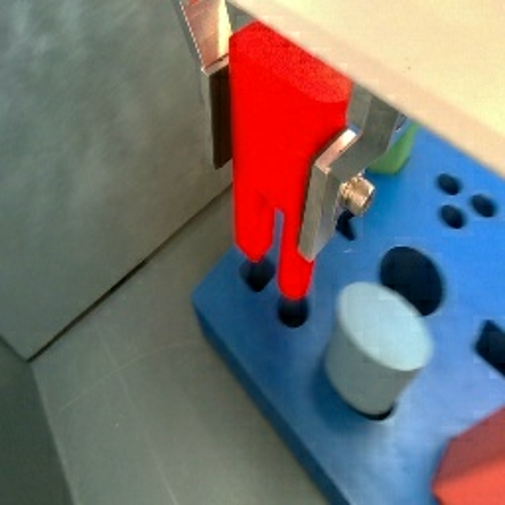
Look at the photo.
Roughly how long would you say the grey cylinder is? About 2.2 in
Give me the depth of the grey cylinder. About 5.5 in
